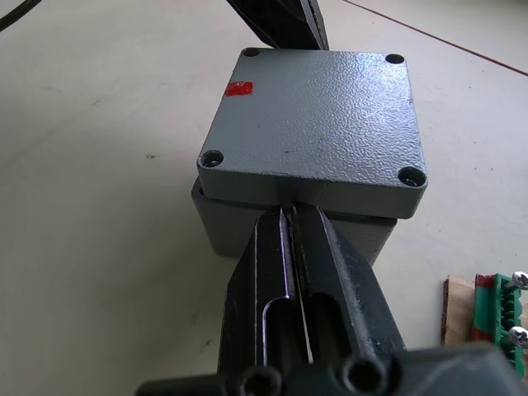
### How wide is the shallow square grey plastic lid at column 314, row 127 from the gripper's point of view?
6.5 cm or so.

